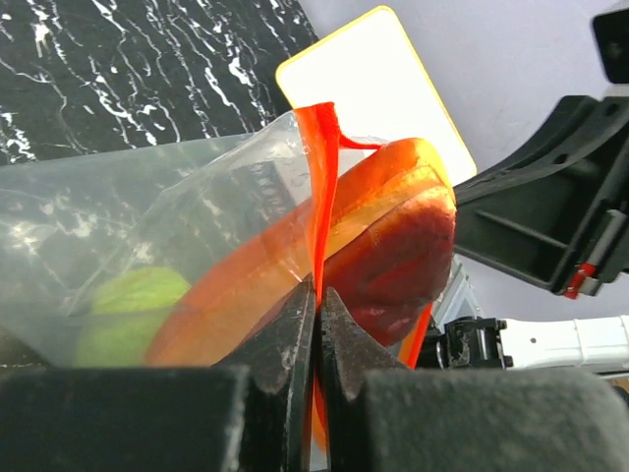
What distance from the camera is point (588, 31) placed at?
57.5 centimetres

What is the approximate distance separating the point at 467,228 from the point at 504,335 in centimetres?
37.0

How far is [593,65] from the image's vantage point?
0.587m

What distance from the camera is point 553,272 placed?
0.215 m

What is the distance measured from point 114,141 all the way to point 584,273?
1.297 ft

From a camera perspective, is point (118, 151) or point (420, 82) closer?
point (118, 151)

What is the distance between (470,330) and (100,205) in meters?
0.452

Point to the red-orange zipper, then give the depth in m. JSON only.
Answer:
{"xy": [319, 197], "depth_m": 0.142}

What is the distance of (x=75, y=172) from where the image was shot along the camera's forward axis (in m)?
0.370

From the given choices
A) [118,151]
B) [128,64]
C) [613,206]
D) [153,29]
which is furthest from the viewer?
[153,29]

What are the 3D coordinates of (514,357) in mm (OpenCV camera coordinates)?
(243, 147, 506)

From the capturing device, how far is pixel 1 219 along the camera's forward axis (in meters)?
0.321

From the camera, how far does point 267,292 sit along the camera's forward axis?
157 mm

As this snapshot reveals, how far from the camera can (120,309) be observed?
35.4cm

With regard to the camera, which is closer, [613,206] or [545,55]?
[613,206]

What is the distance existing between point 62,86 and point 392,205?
1.206ft

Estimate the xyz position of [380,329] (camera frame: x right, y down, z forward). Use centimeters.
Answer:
(2.7, 3.8, 17.3)

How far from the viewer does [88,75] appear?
0.407 m
